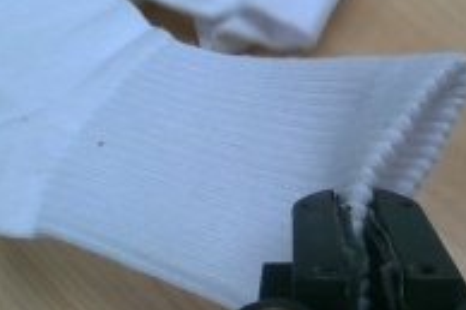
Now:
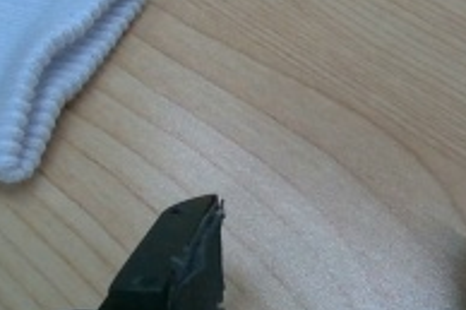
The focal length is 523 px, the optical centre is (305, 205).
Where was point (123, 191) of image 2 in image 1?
out of view
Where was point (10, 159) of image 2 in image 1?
out of view
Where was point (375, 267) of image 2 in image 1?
out of view
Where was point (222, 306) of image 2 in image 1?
out of view
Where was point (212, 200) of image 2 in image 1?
on the gripper
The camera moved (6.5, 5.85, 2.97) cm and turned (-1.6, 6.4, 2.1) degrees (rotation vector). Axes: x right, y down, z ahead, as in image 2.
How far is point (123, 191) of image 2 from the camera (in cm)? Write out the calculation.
In image 1: out of view, so can't triangulate
Depth by eye ≈ 12.6 cm
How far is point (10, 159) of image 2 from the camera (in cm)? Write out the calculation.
In image 1: out of view, so can't triangulate
Depth by eye ≈ 12.1 cm
